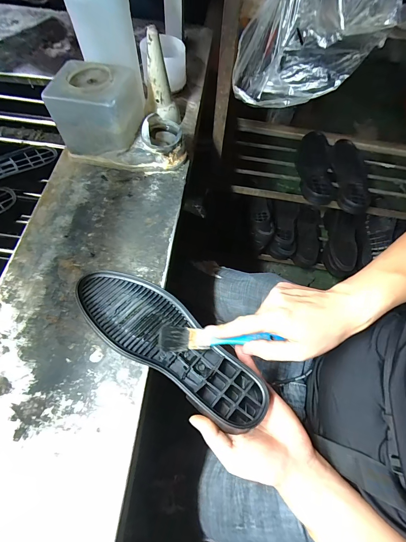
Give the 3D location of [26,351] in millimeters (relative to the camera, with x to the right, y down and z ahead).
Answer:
(-225, 102, 339)

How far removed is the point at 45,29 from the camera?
0.69 metres

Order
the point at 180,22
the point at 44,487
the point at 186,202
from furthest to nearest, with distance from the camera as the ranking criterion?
the point at 186,202 > the point at 180,22 > the point at 44,487

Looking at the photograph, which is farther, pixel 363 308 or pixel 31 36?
pixel 31 36

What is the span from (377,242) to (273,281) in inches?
27.07

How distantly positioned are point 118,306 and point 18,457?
0.626 feet

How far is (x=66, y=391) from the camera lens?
1.057 ft

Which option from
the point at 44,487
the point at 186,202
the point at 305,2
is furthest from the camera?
the point at 186,202

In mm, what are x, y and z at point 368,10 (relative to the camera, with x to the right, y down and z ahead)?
(225, -356, 365)

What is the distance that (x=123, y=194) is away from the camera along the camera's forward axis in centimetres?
45.5

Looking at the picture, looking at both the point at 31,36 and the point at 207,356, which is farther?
the point at 31,36

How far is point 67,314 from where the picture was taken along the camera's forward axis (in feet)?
1.18

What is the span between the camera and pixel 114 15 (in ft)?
1.31

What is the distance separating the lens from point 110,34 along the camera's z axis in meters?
0.41

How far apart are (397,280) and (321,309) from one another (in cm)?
10.0

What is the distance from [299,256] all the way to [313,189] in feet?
1.20

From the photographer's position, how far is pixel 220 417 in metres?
0.31

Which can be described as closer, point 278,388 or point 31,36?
point 278,388

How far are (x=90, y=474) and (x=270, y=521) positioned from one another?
27.6 cm

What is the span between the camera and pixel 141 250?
0.41 meters

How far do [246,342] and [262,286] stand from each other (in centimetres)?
23.1

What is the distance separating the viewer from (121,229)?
0.42 meters

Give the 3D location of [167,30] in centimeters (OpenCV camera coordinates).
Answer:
(-8.7, -58.6, 65.2)
